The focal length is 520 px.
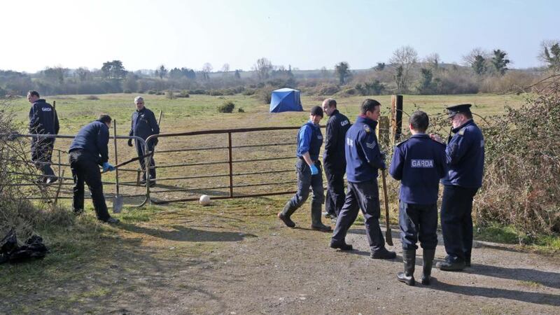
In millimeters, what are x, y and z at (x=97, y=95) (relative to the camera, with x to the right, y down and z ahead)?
(-25455, -8648, 72562)

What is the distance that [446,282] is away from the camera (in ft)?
17.4

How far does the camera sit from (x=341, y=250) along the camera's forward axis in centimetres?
632

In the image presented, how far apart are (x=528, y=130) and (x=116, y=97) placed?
210ft

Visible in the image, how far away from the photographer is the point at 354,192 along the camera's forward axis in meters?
5.92

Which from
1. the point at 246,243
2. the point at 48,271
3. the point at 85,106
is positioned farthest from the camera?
the point at 85,106

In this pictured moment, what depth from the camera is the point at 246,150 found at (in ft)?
52.7

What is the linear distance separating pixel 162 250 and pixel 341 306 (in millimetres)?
2578

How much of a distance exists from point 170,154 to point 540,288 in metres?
12.0

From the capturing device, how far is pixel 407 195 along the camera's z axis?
511 centimetres

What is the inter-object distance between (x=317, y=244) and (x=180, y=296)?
215 cm

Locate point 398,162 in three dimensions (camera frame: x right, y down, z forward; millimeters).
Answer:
(1173, 45, 5141)

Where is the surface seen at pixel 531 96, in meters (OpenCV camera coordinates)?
(4.08, -0.99, 8.42)

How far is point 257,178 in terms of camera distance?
35.8 ft

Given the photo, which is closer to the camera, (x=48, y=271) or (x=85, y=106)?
(x=48, y=271)

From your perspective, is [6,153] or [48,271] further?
[6,153]

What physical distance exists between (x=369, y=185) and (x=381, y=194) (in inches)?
128

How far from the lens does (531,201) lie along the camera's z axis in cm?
681

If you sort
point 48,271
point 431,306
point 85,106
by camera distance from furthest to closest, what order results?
point 85,106 → point 48,271 → point 431,306

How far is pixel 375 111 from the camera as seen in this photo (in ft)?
18.6

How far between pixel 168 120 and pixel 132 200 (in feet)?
65.8

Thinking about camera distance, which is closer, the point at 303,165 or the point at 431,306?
the point at 431,306

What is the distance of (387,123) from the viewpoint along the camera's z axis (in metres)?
9.56
